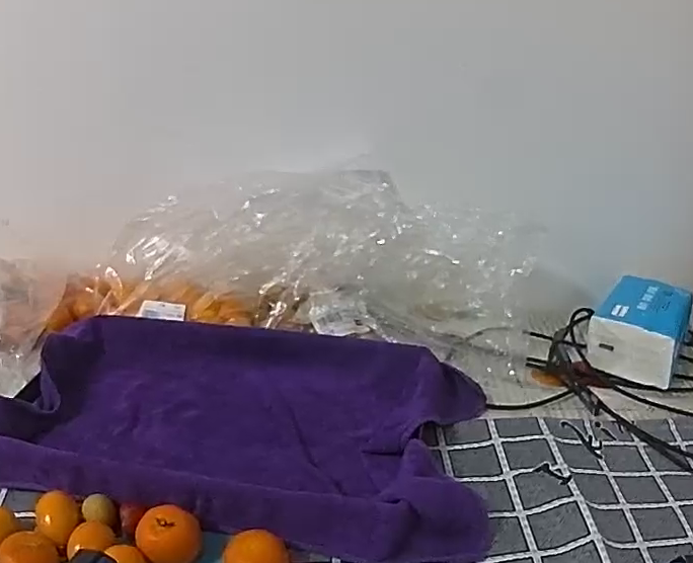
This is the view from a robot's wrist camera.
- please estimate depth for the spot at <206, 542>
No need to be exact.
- about 38 cm
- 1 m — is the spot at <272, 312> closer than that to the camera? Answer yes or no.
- yes
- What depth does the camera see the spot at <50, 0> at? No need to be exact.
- about 59 cm
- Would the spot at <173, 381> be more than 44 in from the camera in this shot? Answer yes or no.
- no
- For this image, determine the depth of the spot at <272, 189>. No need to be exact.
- about 66 cm
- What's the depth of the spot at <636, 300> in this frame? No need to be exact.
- about 60 cm
